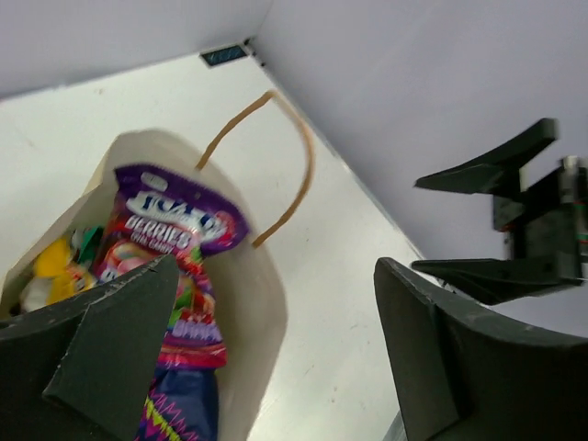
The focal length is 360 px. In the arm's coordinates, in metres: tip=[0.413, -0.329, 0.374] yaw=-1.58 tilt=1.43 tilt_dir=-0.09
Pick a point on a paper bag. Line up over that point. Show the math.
Paper bag: pixel (252, 316)
Spot straight below the gripper: (186, 332)
Offset right in the image ≈ 0.052 m
Offset up in the image ≈ 0.019 m
Image right, in the arm's axes = (cos(yaw), sin(yaw)) = (cos(-1.58), sin(-1.58)) = (-0.009, -1.000)
Image up, in the arm's axes = (-sin(yaw), cos(yaw)) = (1.000, -0.009)
Move = offset right × image right + offset up × image up = 0.052 × (-0.009, -1.000) + 0.019 × (1.000, -0.009) = (0.019, -0.052) m
Target = tip + move = (0.413, -0.329) + (0.019, -0.052) = (0.432, -0.381) m
Length of the move = √(0.019² + (-0.052)²) = 0.055 m
Already lined up (within 0.02 m)? 0.055 ≥ 0.02, so no
